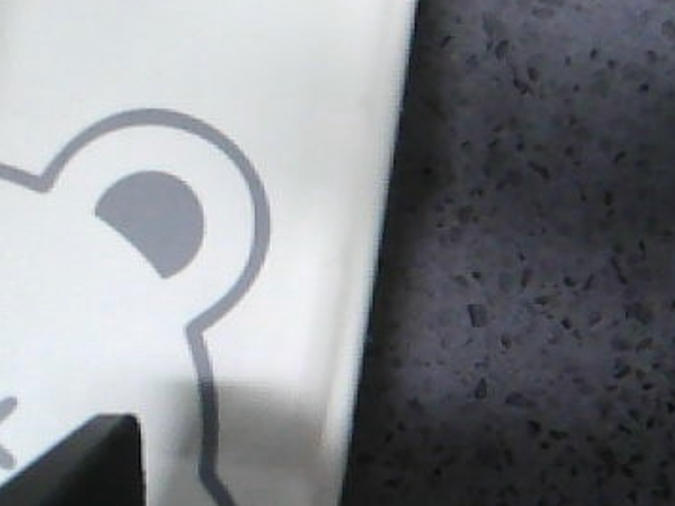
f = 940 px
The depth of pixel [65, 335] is 5.6 inches.
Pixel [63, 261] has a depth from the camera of 5.6 inches.
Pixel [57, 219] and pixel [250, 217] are 1.1 inches apart.
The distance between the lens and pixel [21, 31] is 5.8 inches.
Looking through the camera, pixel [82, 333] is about 5.6 inches away.
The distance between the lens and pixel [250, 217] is 5.6 inches.
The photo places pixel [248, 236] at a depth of 5.6 inches.
